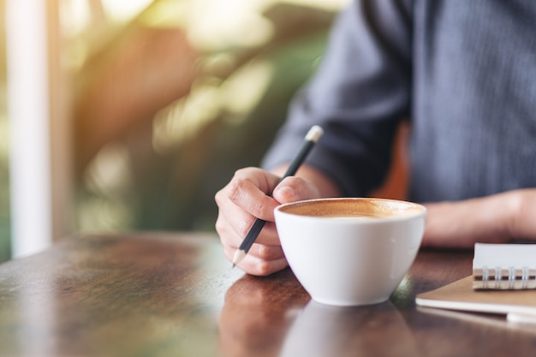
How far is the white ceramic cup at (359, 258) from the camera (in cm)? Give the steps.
Opposite edges: (276, 230), (424, 230)
True size ≈ 14.0 cm
Apparent size = 424 - 276 = 148 px
Focal length ≈ 660 px
Distance from the camera = focal length · true size / apparent size = 660 · 14.0 / 148 = 62.4 cm
